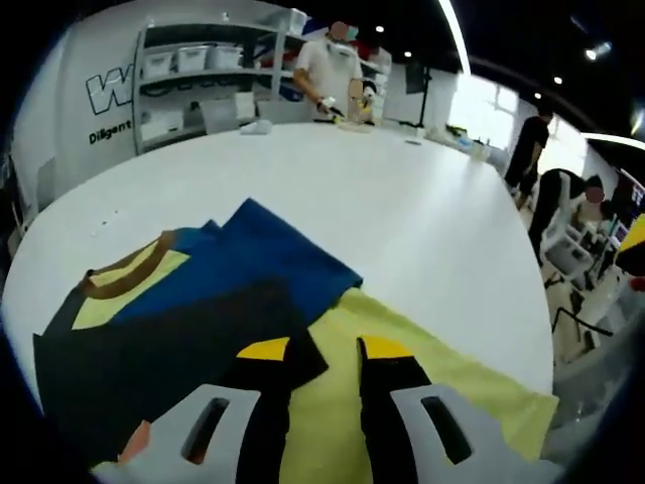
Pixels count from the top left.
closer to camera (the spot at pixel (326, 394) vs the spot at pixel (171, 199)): spot at pixel (326, 394)
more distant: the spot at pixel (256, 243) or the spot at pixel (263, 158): spot at pixel (263, 158)
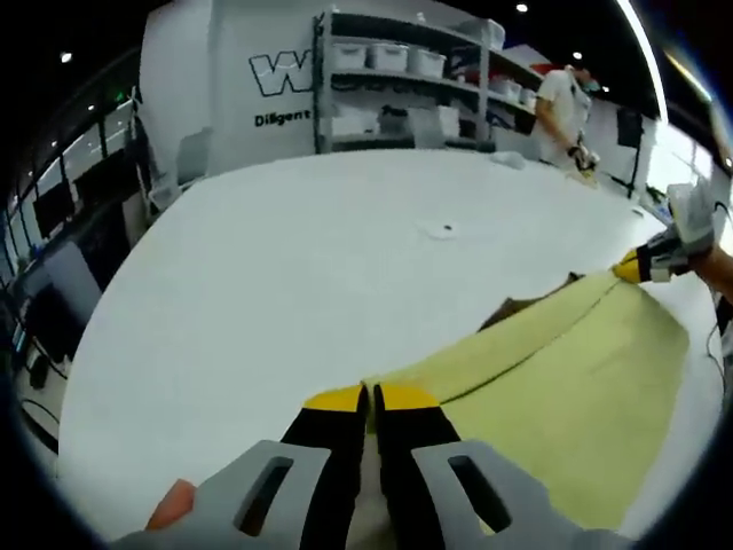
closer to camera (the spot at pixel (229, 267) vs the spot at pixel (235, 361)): spot at pixel (235, 361)
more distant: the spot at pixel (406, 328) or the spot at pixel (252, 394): spot at pixel (406, 328)
